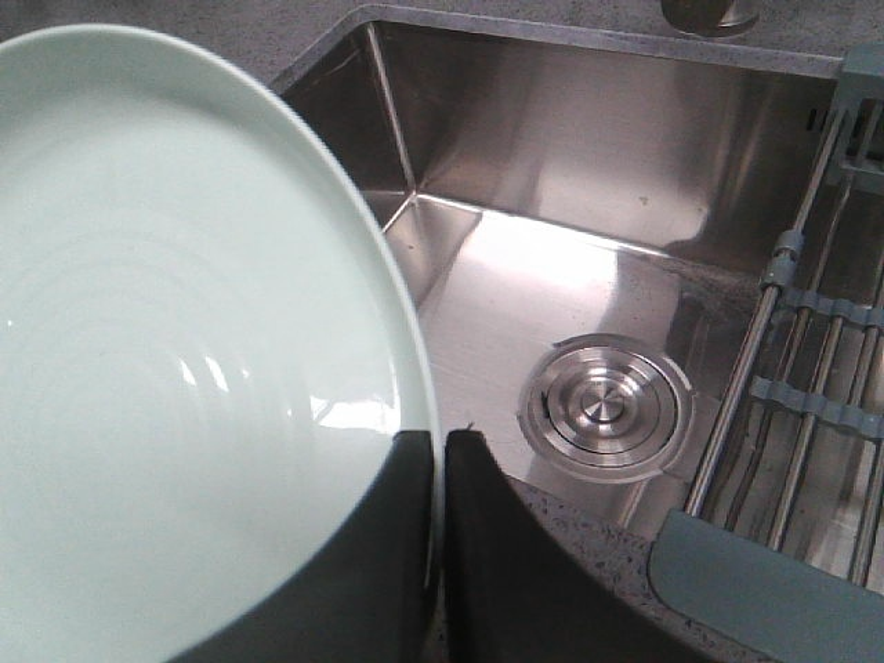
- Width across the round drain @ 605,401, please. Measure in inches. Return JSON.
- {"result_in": 5.0}
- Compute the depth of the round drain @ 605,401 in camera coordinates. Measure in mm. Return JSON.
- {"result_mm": 550}
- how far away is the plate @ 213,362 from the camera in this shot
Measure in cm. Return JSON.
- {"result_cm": 15.9}
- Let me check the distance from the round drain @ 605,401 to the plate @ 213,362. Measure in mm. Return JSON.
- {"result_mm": 438}
